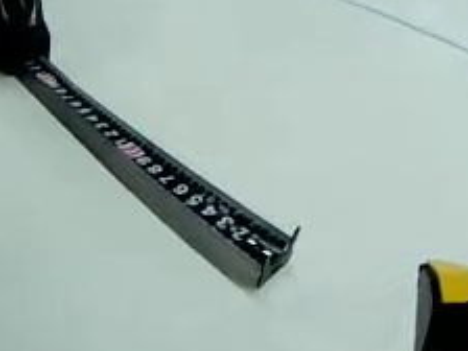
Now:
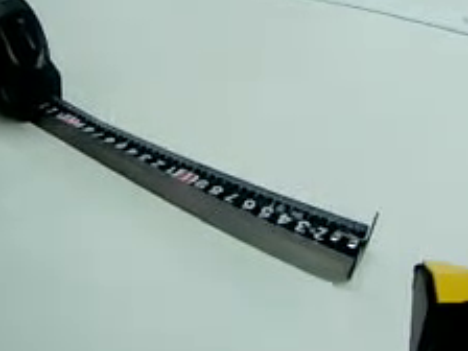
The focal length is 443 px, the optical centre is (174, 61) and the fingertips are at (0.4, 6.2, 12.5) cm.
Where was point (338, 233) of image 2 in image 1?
[257, 237]
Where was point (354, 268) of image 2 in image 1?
[263, 277]
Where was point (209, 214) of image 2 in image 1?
[145, 193]
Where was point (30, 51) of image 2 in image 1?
[20, 9]
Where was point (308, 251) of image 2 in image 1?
[224, 250]
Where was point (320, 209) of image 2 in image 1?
[248, 210]
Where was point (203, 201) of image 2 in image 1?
[141, 179]
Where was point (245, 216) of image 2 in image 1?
[174, 201]
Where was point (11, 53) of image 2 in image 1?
[3, 9]
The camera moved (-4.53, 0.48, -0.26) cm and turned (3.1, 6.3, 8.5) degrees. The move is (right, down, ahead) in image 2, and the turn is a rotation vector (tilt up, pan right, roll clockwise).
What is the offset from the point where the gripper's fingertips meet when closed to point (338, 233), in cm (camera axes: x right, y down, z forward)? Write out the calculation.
Match in image 1: (257, 237)
Lens distortion: too large to triangulate
Depth by eye ≈ 18.3 cm
Right of the camera ≈ 7.6 cm
Down from the camera ≈ 7.9 cm
Offset = (right, down, depth) - fingertips = (7.6, 7.9, 18.3) - (0.4, 6.2, 12.5) = (7.2, 1.7, 5.8) cm
Between the fingers? no
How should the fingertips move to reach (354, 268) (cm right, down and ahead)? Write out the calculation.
Match in image 1: (263, 277)
Lens distortion: too large to triangulate
Depth by eye ≈ 17.1 cm
Right of the camera ≈ 8.1 cm
Down from the camera ≈ 9.3 cm
Offset = (right, down, depth) - fingertips = (8.1, 9.3, 17.1) - (0.4, 6.2, 12.5) = (7.7, 3.1, 4.6) cm
Between the fingers? no
